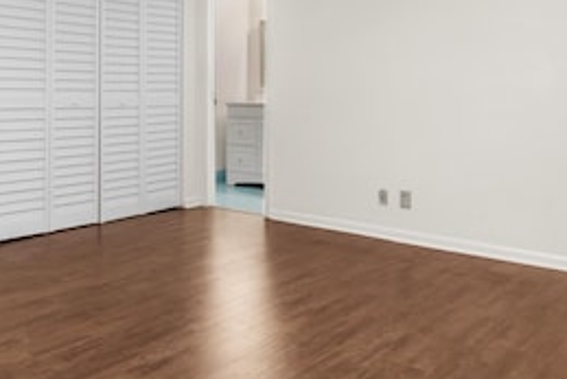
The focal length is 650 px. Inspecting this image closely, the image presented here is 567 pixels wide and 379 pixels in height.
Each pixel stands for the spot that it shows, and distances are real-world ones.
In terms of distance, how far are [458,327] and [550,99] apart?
174 cm

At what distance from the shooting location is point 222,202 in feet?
20.7

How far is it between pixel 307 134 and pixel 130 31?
66.2 inches

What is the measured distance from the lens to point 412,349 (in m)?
2.96

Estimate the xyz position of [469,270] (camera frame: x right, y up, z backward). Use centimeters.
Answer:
(107, -45, -423)

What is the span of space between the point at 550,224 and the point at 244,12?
505cm

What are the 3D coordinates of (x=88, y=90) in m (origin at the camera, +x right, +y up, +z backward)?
(-1.54, 0.77, -4.88)

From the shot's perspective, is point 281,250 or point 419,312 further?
point 281,250

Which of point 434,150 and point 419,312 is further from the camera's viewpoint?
point 434,150

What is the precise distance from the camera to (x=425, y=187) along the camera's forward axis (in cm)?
476

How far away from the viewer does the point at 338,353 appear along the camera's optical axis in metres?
2.85

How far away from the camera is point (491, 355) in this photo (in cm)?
294

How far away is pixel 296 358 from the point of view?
2.77m

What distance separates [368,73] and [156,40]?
1.83 metres

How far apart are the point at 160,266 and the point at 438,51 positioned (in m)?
2.37

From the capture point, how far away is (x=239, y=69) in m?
8.25

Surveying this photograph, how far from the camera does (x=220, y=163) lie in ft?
27.5

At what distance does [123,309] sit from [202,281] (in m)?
0.62

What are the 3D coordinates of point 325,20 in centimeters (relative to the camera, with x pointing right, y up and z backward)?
(31, 132, -506)

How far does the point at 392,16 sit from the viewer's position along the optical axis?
4.75 metres
